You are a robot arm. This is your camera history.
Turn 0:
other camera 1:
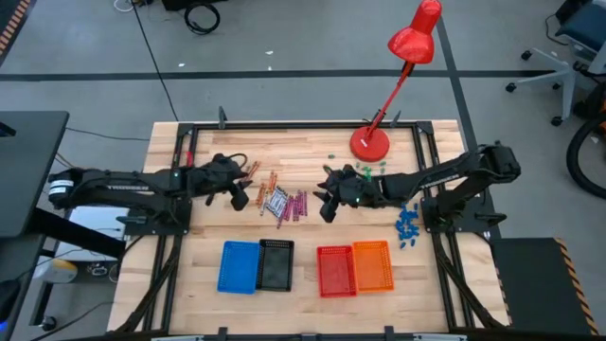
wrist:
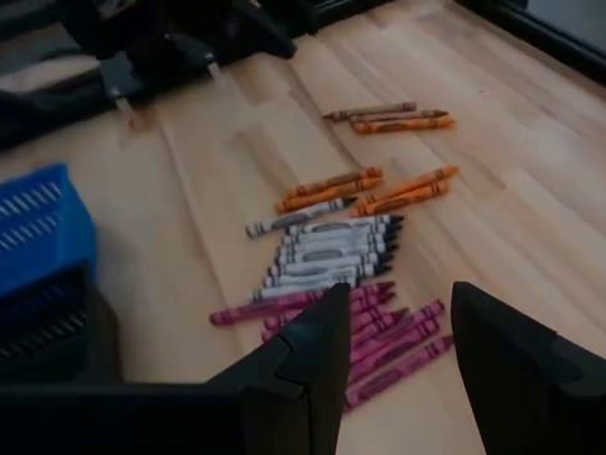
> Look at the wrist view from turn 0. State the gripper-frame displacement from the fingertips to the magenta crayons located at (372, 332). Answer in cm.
left: 1, then down: 9, then forward: 12
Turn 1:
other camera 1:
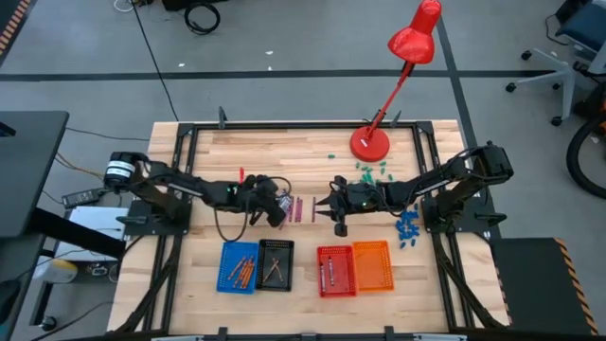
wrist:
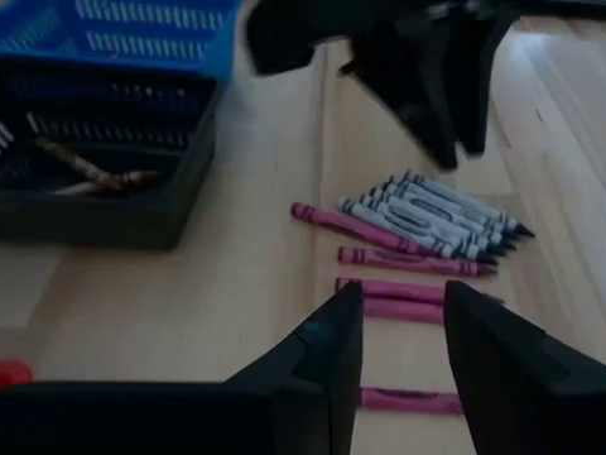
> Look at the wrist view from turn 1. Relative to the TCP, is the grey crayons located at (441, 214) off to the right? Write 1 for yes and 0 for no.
1
